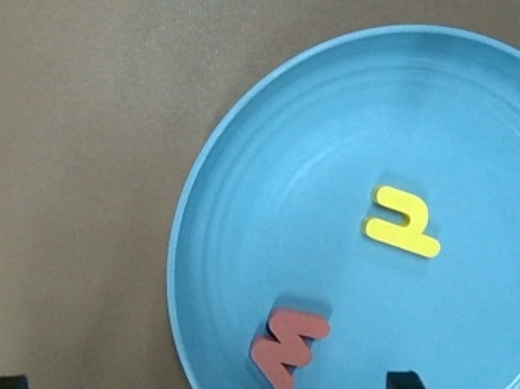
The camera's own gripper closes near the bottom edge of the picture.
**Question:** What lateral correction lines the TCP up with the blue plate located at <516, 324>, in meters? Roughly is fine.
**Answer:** right 0.13m

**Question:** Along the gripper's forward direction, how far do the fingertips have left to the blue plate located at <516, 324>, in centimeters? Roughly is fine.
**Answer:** 10cm

